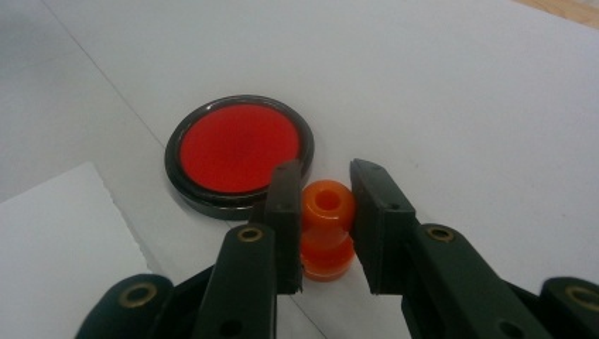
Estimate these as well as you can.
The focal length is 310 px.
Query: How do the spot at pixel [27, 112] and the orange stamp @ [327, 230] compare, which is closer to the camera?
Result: Between the spot at pixel [27, 112] and the orange stamp @ [327, 230], the lens is nearest to the orange stamp @ [327, 230].
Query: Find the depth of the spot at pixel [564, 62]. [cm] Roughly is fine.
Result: The distance from the camera to the spot at pixel [564, 62] is 20 cm.
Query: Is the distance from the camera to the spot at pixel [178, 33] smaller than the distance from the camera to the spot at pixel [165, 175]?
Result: no
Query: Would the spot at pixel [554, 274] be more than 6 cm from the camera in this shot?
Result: yes
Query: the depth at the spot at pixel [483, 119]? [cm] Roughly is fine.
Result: Relative to the camera, the spot at pixel [483, 119] sits at a depth of 17 cm.
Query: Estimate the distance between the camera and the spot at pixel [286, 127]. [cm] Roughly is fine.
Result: The spot at pixel [286, 127] sits 15 cm from the camera.
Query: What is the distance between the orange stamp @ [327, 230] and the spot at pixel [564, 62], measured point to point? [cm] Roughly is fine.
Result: The orange stamp @ [327, 230] and the spot at pixel [564, 62] sit about 23 cm from each other.
